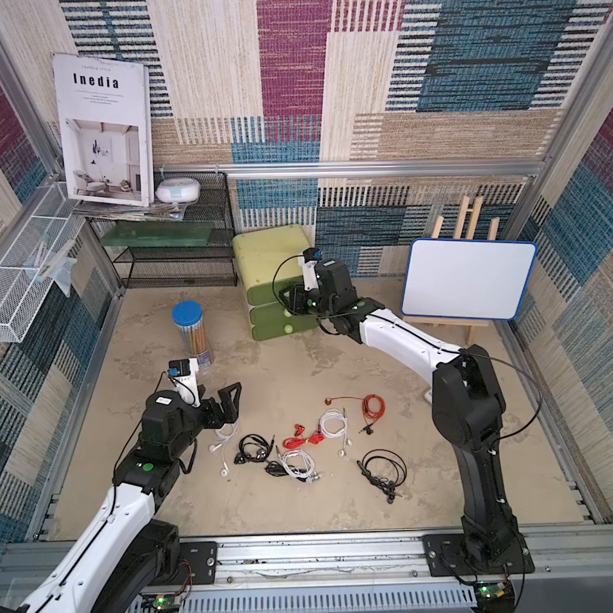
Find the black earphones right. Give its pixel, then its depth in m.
(386, 469), 0.865 m
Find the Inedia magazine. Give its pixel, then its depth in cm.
(103, 169), 82.3 cm
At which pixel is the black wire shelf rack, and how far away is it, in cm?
(194, 251), 118.0 cm
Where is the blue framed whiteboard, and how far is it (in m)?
(488, 280), 0.976 m
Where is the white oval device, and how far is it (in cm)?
(176, 190), 87.9 cm
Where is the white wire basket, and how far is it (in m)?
(4, 303), 0.723 m
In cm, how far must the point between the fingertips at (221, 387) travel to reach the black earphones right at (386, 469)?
40.9
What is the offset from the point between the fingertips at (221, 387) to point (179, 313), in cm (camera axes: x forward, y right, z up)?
7.2, -11.2, 16.0
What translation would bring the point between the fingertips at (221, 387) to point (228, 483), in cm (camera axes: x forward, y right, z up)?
2.9, 1.0, -21.6
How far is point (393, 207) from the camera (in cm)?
108.2
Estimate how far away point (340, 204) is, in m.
1.068
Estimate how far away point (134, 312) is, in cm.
115.9
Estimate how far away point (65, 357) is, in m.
0.987
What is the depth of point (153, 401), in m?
0.625
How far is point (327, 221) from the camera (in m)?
1.111
